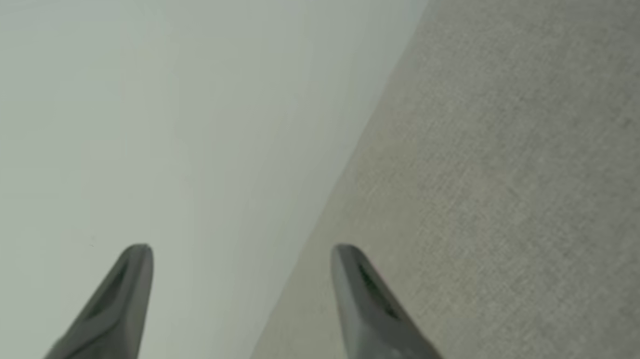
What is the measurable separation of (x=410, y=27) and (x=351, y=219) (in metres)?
0.321

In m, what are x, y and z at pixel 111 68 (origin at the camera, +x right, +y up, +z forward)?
(-0.267, 0.146, 0.568)

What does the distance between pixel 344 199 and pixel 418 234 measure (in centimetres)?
14.3

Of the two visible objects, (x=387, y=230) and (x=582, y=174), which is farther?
(x=387, y=230)

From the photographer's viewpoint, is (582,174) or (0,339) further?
(0,339)

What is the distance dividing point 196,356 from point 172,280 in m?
0.192

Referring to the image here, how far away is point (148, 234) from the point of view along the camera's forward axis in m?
0.678

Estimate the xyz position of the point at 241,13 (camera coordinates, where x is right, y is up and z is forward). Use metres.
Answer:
(-0.097, 0.201, 0.568)

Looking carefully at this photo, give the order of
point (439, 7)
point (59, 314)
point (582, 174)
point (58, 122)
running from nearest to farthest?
point (582, 174) < point (439, 7) < point (58, 122) < point (59, 314)

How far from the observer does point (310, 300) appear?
40.5 centimetres

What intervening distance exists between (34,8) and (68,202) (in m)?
0.272

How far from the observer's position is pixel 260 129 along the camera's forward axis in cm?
63.5

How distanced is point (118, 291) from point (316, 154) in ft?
1.907

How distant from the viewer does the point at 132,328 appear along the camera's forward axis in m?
0.083

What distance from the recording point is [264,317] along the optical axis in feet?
2.594

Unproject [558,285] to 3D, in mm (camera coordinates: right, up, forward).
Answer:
(92, -42, 191)

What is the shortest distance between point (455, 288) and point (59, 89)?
55.6 centimetres

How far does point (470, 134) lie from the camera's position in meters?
0.275

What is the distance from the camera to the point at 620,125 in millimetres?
193

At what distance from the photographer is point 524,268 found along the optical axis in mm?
208

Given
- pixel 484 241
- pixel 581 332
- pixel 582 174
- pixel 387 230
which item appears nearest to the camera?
pixel 581 332

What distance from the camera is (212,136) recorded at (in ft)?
2.062

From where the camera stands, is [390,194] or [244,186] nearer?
[390,194]
